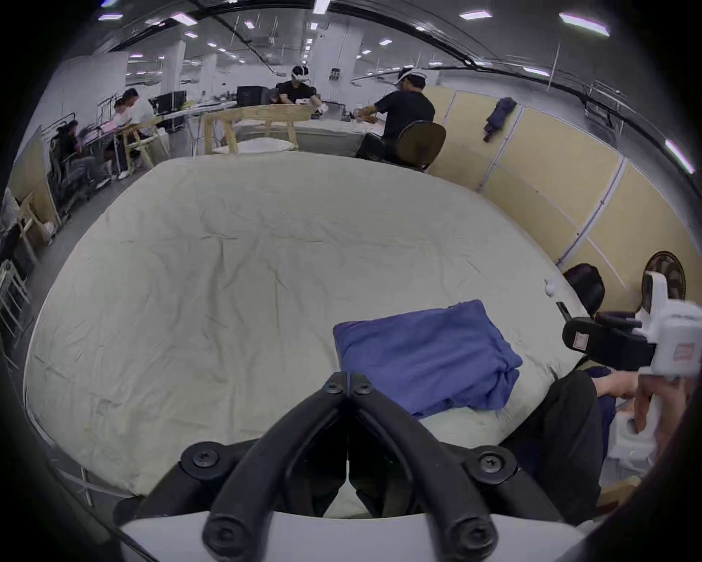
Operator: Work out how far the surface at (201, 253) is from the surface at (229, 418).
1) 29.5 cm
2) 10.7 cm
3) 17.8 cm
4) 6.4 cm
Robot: 1
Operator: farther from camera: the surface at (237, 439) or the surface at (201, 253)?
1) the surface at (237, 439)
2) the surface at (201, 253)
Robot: 2
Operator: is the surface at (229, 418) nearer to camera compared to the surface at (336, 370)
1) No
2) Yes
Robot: 2
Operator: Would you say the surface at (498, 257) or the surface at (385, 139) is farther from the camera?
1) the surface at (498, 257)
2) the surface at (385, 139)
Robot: 2
